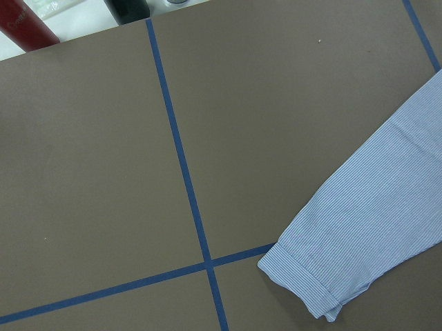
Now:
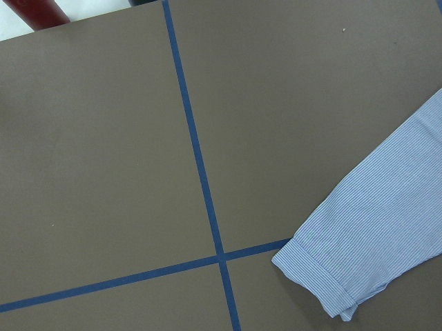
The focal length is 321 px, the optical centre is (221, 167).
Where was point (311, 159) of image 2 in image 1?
[293, 166]
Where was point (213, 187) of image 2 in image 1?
[199, 196]
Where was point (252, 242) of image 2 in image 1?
[238, 248]
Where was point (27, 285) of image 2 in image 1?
[21, 298]
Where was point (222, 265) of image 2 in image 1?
[209, 272]
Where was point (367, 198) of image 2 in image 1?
[347, 201]
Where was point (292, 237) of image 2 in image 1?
[276, 241]
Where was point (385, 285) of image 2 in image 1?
[367, 285]
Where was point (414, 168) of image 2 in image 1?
[392, 171]
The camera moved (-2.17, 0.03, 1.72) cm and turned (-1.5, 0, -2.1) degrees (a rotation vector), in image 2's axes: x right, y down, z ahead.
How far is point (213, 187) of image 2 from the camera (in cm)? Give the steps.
Match in image 1: (199, 196)
Lens distortion: small
With the camera's turn undone = (199, 196) rotated by (1.5, 0, 2.1) degrees = (198, 187)
Disparity in x = 198 − 213 = -15 px
Pixels from centre = 198 − 221 = -23 px
Depth = (focal length × move right − pixels from centre × move ahead) ÷ disparity = (321 × (-2.17) − (-23) × 1.72) ÷ (-15) = (-696.57 − (-39.56)) ÷ (-15) = -657.01 ÷ (-15) = 43.8 cm
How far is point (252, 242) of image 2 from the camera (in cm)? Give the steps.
Match in image 1: (238, 248)
Lens distortion: small
With the camera's turn undone = (238, 248) rotated by (1.5, 0, 2.1) degrees = (235, 240)
Disparity in x = 235 − 252 = -17 px
Pixels from centre = 235 − 221 = 14 px
Depth = (focal length × move right − pixels from centre × move ahead) ÷ disparity = (321 × (-2.17) − 14 × 1.72) ÷ (-17) = (-696.57 − 24.08) ÷ (-17) = -720.65 ÷ (-17) = 42.4 cm
